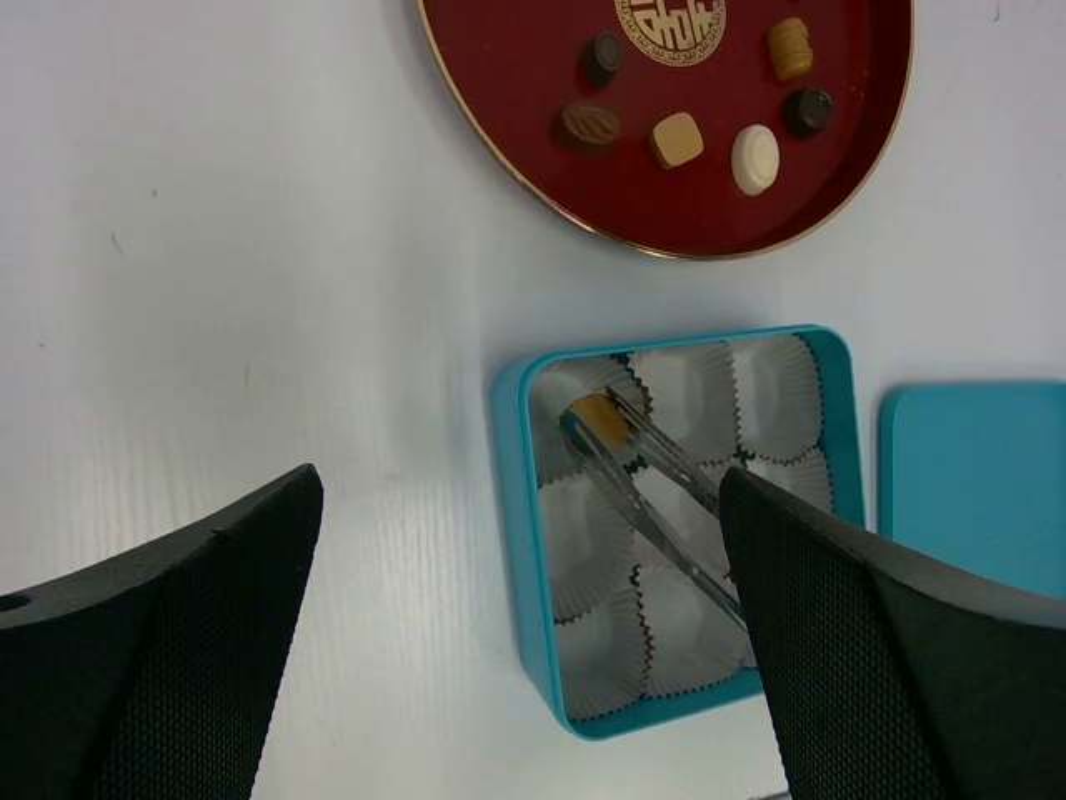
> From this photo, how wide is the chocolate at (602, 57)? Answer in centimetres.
2.5cm
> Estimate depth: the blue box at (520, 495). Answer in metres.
0.310m
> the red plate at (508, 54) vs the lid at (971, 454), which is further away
the lid
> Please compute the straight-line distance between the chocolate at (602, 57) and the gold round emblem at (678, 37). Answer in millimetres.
62mm
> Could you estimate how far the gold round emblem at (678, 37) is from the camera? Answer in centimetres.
36.8cm
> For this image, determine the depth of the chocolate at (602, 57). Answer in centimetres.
33.8cm
